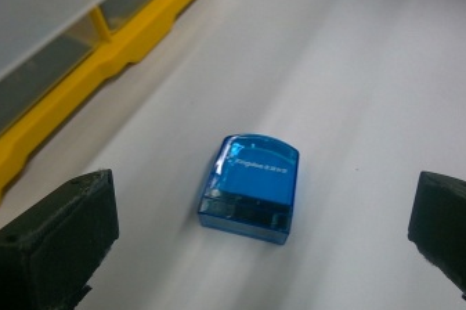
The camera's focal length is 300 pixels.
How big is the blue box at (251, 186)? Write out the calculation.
True span: about 6.0 cm
Opposite edges: (240, 233), (264, 136)
Apparent span = sqrt((264 - 240)^2 + (233 - 136)^2) = 100 px
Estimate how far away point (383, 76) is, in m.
0.24
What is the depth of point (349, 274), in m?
0.17
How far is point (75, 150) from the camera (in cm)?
20.9
